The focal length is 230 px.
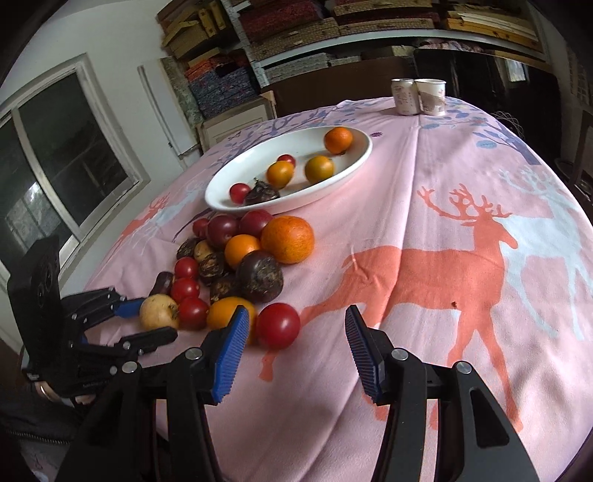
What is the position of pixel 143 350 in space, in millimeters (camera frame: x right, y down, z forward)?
(-130, 81, 146)

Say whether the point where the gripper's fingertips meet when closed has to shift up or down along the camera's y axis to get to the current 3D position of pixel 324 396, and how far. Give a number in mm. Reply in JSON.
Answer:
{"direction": "down", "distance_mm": 45}

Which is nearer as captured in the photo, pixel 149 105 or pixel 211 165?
pixel 211 165

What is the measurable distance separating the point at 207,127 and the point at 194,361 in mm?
1756

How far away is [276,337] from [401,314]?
82mm

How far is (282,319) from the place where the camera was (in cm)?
14.2

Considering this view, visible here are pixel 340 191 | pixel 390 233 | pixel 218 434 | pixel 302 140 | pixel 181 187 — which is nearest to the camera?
pixel 218 434

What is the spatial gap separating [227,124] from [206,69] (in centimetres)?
52.8

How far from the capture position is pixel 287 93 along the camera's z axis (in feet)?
3.754

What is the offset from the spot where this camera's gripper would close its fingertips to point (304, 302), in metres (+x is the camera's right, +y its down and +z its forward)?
(0.004, 0.001, 0.042)

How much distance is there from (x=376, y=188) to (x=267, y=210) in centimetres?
12.8

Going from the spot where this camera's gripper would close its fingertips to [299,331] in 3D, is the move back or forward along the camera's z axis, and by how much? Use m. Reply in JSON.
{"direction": "forward", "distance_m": 0.022}

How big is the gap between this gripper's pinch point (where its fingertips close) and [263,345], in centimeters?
3.7

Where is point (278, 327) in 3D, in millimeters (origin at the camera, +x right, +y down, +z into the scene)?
(-12, 47, 139)

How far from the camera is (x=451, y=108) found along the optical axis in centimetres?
37.4

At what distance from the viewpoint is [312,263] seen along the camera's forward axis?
198mm

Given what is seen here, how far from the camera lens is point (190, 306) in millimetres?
175

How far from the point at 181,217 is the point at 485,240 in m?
0.452

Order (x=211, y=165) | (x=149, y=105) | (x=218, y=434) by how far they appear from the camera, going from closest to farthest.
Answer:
(x=218, y=434) < (x=211, y=165) < (x=149, y=105)

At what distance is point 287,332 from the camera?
14.0 centimetres

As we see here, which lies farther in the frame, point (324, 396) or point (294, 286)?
point (294, 286)

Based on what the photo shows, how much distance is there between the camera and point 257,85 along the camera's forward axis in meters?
1.212

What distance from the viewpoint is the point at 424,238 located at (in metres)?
0.174

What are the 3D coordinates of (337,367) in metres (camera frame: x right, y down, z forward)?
(0.023, 0.069, 0.123)

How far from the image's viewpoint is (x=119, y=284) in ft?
0.965

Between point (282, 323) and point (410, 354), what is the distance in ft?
0.282
